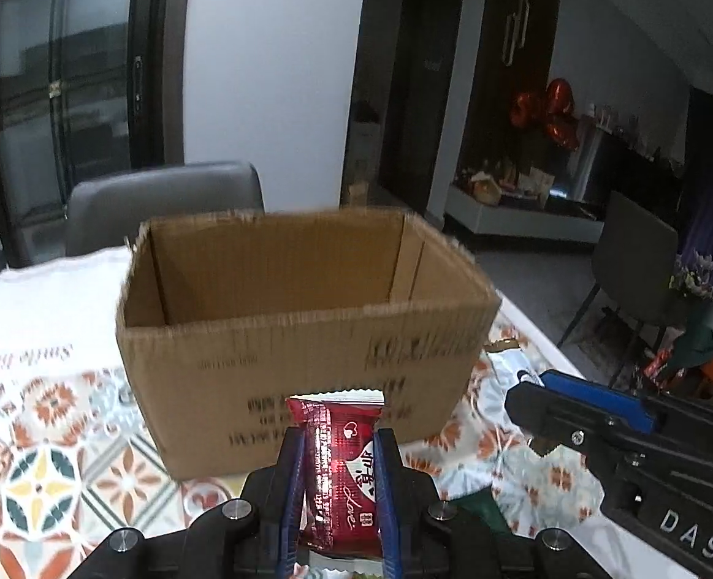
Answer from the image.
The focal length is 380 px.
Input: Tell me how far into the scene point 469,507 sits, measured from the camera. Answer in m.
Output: 0.242 m or so.
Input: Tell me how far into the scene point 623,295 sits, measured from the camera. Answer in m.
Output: 1.262 m or so.
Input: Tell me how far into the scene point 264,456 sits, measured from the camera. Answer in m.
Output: 0.246 m or so.
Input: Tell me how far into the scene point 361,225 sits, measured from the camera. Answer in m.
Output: 0.333 m or so.
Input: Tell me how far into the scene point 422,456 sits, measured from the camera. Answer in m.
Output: 0.293 m or so.
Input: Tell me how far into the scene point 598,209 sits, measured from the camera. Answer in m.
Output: 2.892 m or so.
